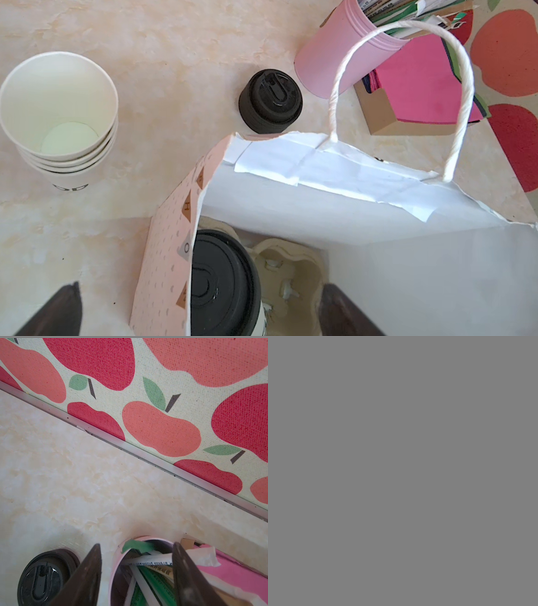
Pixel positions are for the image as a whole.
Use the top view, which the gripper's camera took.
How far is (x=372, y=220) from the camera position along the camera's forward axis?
0.295 metres

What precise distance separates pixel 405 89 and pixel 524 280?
1.369 feet

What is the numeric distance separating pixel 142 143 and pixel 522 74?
82.8 cm

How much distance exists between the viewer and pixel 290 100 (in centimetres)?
46.2

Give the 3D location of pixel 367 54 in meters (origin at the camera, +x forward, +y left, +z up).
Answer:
(0.467, -0.135, 0.155)

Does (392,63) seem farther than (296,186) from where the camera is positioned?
Yes

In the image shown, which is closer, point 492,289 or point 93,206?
point 492,289

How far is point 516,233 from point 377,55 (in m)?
0.294

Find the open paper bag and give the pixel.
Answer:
(387, 257)

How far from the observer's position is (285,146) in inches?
6.86

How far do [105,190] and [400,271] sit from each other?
31.5 centimetres

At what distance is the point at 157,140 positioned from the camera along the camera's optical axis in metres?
0.404

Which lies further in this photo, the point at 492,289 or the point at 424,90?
the point at 424,90

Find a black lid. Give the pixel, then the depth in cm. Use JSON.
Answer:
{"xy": [219, 296], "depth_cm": 22.3}

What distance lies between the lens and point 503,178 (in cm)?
73.4

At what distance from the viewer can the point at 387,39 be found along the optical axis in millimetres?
453

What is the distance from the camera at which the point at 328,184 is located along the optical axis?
23.0 centimetres

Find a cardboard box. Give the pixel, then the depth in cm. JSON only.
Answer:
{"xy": [382, 119], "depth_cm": 57.0}

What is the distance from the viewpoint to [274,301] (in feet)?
1.338

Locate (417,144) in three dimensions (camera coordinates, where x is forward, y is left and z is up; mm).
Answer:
(650, -264, 48)
